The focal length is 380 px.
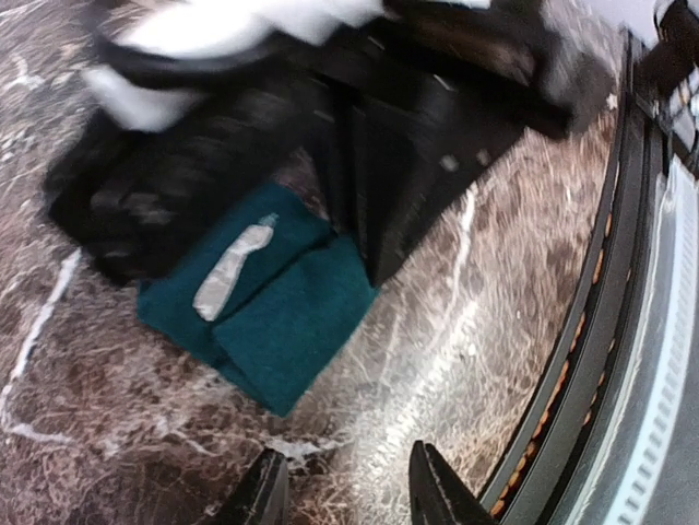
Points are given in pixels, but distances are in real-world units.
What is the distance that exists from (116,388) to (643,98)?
0.513m

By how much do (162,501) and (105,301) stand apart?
3.41 inches

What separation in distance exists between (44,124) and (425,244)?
0.229 meters

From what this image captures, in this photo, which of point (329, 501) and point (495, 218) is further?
point (495, 218)

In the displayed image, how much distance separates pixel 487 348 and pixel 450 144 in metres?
0.111

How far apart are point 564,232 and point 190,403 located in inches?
8.62

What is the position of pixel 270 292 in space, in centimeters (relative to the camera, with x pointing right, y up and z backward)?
(-2.6, -1.0, -13.5)

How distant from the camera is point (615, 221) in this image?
8.50 inches

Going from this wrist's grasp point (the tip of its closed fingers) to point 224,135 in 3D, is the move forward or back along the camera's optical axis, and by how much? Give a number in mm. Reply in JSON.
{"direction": "back", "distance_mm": 37}

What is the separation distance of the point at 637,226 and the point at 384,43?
260 millimetres

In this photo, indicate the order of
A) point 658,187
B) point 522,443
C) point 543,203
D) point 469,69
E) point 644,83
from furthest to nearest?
point 644,83 > point 658,187 > point 543,203 > point 522,443 > point 469,69

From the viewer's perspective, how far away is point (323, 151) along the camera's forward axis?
110 millimetres

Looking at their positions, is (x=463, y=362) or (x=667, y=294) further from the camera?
(x=667, y=294)

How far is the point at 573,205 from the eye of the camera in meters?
0.211

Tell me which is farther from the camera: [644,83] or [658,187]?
[644,83]

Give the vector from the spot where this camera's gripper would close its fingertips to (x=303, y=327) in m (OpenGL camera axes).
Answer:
(-0.015, 0.030, -0.035)

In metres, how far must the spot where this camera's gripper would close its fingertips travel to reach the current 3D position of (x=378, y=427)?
0.057

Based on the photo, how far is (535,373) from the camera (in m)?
0.164

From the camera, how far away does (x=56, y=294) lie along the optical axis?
5.33 inches

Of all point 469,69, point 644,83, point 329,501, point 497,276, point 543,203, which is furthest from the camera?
point 644,83

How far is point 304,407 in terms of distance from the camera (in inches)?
5.56

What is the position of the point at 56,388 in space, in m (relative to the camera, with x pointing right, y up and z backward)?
(-0.121, -0.053, -0.122)

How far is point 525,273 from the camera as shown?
0.184 m

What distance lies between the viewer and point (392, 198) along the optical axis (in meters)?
0.100

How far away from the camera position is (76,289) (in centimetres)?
13.9

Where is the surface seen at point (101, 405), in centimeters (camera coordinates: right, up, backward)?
(-9.8, -5.7, -12.4)

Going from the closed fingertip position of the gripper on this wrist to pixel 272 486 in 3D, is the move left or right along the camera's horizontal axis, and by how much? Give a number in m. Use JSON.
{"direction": "left", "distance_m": 0.017}
